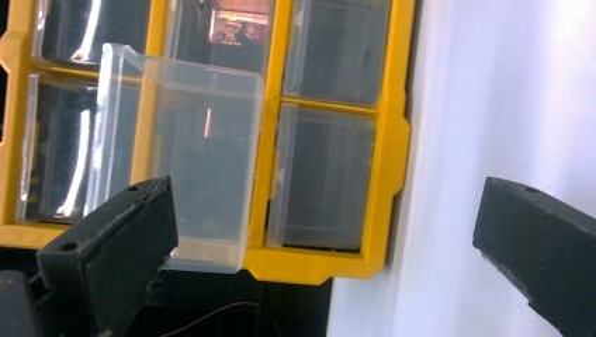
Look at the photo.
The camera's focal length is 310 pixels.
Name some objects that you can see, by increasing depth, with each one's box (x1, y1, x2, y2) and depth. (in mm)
- clear plastic bin: [98, 45, 263, 272]; 174 mm
- clear plastic bin: [34, 0, 150, 67]; 232 mm
- clear plastic bin: [17, 74, 97, 223]; 236 mm
- clear plastic bin: [167, 0, 273, 74]; 243 mm
- yellow storage rack: [0, 0, 415, 284]; 244 mm
- clear plastic bin: [284, 0, 389, 104]; 250 mm
- clear plastic bin: [267, 104, 375, 250]; 251 mm

